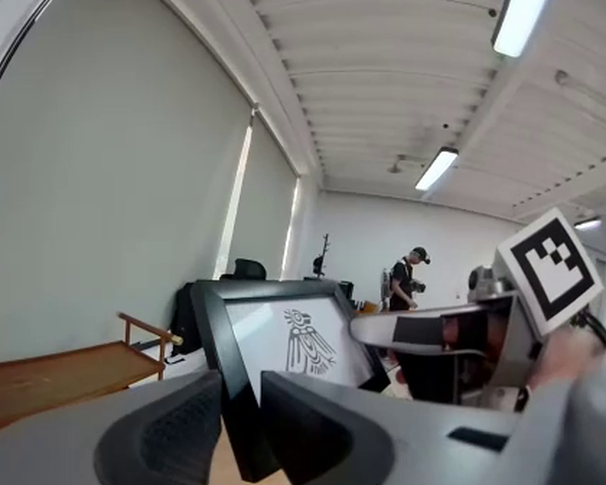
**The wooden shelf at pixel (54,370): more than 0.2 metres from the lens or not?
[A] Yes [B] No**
[A] Yes

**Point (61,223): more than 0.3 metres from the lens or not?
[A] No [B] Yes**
[B] Yes

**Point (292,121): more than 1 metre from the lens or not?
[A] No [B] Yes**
[B] Yes

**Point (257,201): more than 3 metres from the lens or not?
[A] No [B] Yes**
[A] No

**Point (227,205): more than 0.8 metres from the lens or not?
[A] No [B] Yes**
[B] Yes

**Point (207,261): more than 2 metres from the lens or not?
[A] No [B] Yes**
[A] No

